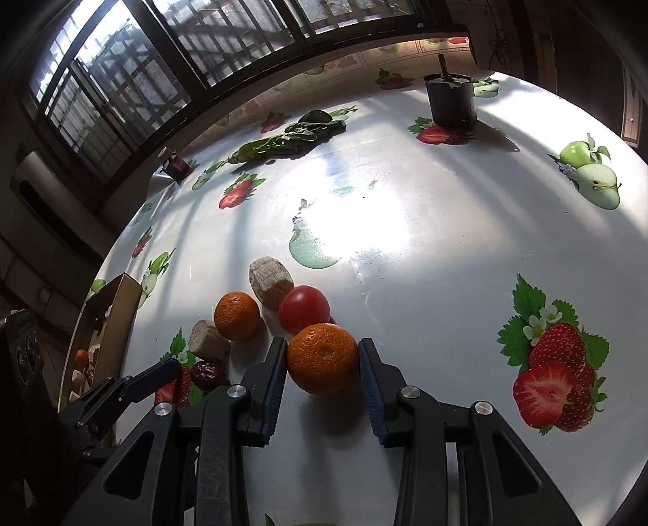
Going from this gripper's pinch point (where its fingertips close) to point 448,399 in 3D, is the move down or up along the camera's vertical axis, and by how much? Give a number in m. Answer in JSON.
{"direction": "down", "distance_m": 0.022}

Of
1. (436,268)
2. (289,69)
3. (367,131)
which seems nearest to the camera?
(436,268)

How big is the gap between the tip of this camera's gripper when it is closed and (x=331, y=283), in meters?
0.049

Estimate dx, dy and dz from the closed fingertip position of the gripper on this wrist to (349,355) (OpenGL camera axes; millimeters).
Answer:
(12, 2, 20)

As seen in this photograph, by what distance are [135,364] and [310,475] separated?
0.226 metres

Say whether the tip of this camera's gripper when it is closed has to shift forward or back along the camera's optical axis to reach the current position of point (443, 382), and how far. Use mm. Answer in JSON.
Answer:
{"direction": "back", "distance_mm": 25}

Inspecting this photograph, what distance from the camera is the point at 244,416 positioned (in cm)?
6.9

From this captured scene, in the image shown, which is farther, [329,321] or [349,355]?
[329,321]

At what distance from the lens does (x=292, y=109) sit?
0.445m

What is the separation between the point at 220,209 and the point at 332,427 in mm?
286

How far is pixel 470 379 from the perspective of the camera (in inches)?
3.87

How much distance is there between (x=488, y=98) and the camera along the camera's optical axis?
22.7 centimetres

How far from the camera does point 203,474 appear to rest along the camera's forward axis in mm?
40

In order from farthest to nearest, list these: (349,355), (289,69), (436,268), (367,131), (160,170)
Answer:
(289,69) > (160,170) > (367,131) > (436,268) > (349,355)

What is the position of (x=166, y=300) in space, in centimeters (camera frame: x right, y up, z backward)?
(-17.1, -2.3, -23.9)

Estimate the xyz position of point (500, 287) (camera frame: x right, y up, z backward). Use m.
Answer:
(0.103, -0.004, -0.115)

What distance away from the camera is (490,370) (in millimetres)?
96

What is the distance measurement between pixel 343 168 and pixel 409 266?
0.143 m

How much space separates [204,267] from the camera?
0.238 metres

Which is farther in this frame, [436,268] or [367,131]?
[367,131]

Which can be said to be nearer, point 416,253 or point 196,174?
point 416,253

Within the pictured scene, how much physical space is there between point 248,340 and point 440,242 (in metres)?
0.145

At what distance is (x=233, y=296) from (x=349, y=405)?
99mm

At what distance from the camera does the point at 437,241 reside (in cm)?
14.9

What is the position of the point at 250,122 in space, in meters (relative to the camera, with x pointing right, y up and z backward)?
(-0.166, 0.372, -0.488)

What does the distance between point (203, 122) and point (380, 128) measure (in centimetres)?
116.4

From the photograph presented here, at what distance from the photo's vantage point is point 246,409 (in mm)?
72
